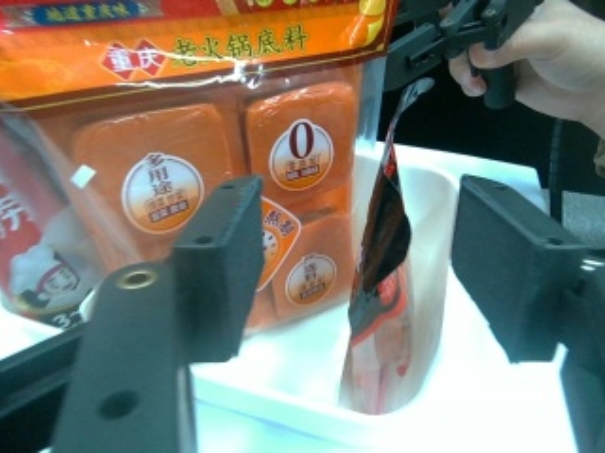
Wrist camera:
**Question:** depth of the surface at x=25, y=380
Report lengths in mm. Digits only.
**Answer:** 71

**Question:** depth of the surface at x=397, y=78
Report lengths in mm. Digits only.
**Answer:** 237

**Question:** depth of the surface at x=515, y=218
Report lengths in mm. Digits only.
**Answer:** 86

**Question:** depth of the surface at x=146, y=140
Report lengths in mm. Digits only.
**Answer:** 171

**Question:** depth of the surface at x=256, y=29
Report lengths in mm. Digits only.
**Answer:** 173

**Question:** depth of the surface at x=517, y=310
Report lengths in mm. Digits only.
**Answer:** 83

